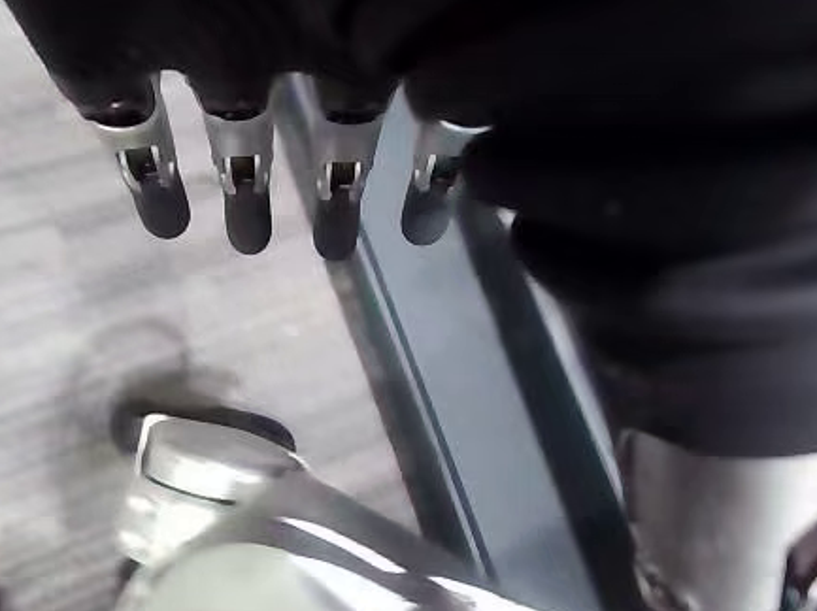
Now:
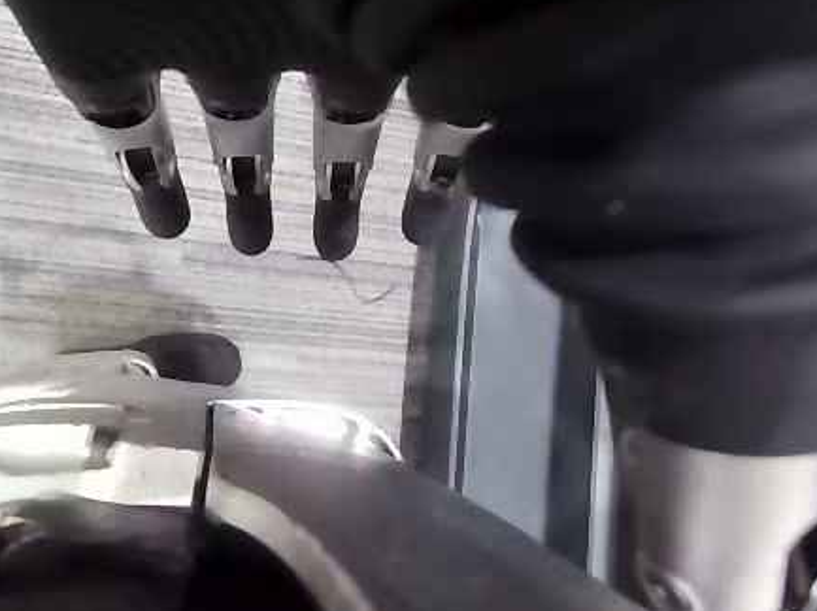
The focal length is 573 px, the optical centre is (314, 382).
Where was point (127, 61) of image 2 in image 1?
on the gripper
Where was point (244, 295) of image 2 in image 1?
[178, 252]
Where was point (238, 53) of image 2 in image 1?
on the gripper
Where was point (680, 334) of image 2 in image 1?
on the gripper
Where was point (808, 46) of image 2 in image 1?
on the gripper
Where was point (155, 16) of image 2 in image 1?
on the gripper
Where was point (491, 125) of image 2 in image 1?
on the gripper
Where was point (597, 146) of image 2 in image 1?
on the gripper
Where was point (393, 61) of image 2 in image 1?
on the gripper
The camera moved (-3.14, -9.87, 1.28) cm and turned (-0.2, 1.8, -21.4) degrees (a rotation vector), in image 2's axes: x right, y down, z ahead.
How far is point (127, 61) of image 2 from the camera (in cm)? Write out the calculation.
Match in image 1: it moves with the camera, so can't triangulate
Estimated depth ~ 8.6 cm
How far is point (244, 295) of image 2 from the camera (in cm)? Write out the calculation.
Match in image 1: (178, 252)
Lens distortion: small
With the camera's turn undone = (178, 252) rotated by (0.2, -1.8, 21.4) degrees = (217, 205)
Disparity in y = 205 - 295 = -90 px
Pixels from centre = 205 - 382 = -177 px
Depth = (focal length * move down - pixels from centre * move ahead) / disparity = (573 * (-9.87) - (-177) * 1.28) / (-90) = (-5655.51 - (-226.56)) / (-90) = -5428.95 / (-90) = 60.3 cm
